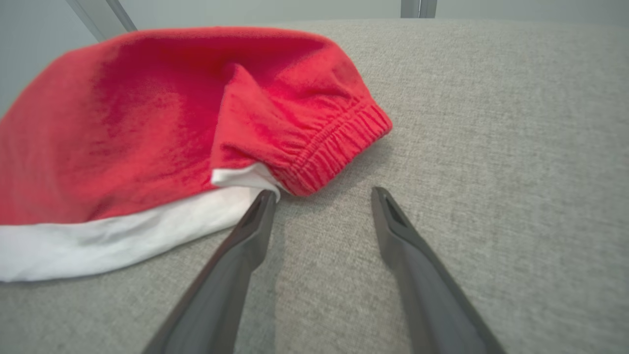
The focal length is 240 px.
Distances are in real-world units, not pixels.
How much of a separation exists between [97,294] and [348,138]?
134mm

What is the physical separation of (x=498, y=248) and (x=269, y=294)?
0.08m

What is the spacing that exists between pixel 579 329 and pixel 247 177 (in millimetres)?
116

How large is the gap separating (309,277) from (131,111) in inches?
3.85

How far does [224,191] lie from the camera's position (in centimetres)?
10.8

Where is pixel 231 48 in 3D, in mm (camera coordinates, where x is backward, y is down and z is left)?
(-101, -54, 35)

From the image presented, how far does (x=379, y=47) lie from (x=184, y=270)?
20.1 cm

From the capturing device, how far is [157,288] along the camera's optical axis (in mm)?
102

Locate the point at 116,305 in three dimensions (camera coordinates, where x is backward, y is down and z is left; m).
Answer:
(-0.101, 0.056, 0.085)

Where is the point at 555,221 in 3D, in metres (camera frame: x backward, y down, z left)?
(-0.085, 0.017, -0.088)

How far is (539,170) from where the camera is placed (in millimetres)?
98

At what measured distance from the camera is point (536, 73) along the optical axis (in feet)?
0.45

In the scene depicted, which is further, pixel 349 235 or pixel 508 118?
pixel 508 118

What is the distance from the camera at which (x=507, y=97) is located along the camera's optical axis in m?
0.13

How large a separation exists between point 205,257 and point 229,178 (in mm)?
42

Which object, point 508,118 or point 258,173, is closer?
point 258,173

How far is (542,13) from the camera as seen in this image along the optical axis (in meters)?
0.41

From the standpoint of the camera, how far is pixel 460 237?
0.09 meters

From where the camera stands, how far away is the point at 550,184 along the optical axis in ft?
0.31

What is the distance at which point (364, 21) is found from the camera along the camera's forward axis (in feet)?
0.82
